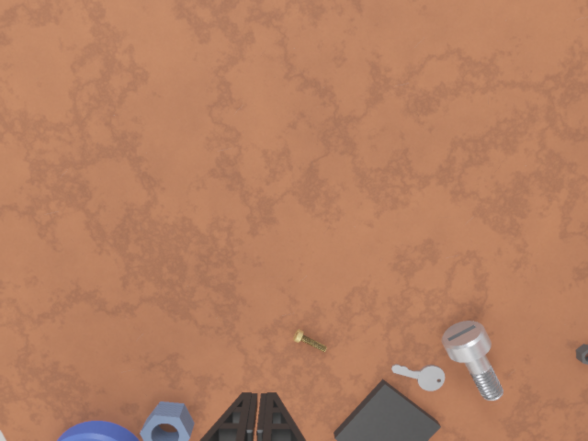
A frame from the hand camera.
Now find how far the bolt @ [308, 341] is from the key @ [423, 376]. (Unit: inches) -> 4.5 in
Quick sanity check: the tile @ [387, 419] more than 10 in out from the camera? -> yes
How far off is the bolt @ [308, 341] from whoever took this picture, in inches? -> 14.6 in
